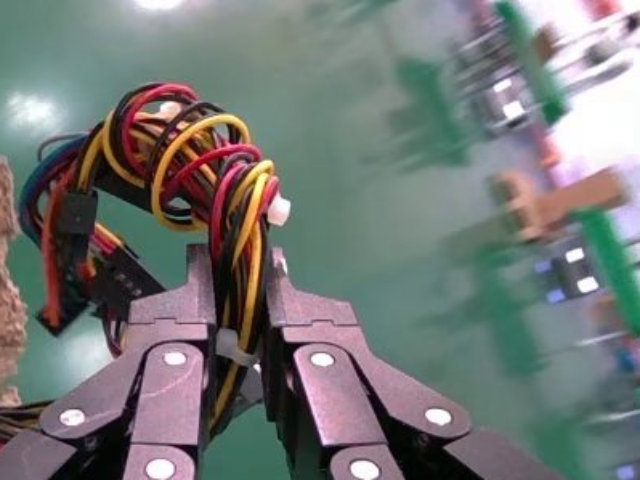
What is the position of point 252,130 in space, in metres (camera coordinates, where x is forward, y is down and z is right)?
(3.096, -0.479, -0.306)

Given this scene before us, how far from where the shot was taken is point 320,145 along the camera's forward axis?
3673 millimetres

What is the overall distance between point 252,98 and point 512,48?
5.087m

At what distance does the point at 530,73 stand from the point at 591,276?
2.116 m

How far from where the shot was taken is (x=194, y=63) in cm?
289.6

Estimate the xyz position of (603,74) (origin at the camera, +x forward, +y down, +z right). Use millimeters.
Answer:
(7757, -1662, 2797)

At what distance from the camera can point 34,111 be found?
6.509ft

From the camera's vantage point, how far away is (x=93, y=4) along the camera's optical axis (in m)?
2.448

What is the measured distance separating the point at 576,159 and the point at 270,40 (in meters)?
5.096

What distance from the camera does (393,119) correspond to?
15.981 ft

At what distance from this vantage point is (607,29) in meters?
7.629

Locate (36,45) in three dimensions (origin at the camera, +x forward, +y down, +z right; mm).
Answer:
(2094, -614, -889)

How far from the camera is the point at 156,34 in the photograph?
2722 millimetres

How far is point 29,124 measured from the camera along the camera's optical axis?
1.948 metres

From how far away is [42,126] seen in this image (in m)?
1.989
